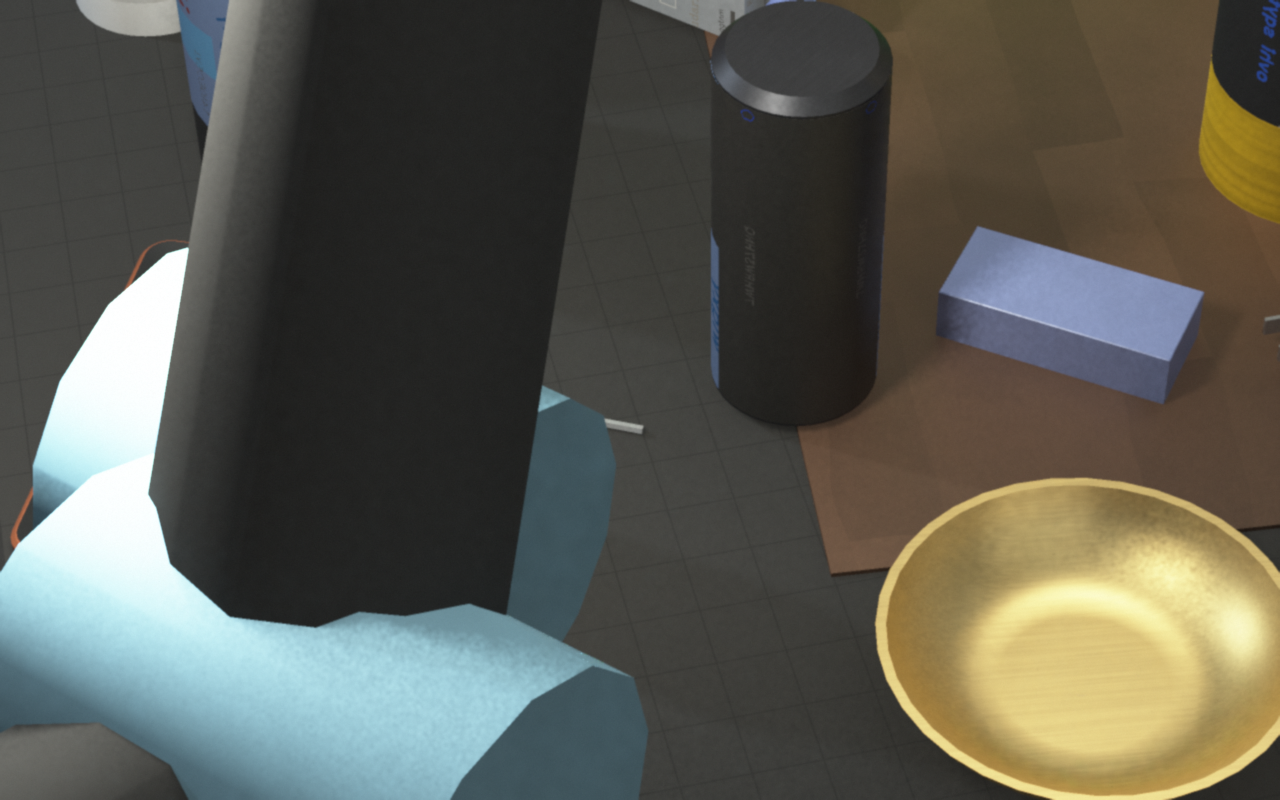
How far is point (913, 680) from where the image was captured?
0.89m

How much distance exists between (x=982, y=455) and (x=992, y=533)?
50mm

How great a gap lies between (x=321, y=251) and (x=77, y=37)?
24.63 inches

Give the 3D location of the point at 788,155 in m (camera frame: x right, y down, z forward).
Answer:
(0.043, -0.071, 0.899)

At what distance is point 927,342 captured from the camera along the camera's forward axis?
100.9 centimetres

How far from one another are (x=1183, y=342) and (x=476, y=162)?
0.49 metres

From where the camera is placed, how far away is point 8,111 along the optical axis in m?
1.10

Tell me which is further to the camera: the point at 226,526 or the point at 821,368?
the point at 821,368

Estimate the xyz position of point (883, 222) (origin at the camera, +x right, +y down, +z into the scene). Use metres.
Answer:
(0.074, -0.054, 0.943)

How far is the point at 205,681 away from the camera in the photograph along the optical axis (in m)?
0.52

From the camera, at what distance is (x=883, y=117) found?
0.91 metres

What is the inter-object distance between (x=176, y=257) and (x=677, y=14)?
469 millimetres

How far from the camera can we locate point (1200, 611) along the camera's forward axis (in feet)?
3.00

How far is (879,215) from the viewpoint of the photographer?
935mm

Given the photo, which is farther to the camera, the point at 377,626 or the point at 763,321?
the point at 763,321

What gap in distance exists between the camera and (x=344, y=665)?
0.52m

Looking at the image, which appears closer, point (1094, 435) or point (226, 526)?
point (226, 526)
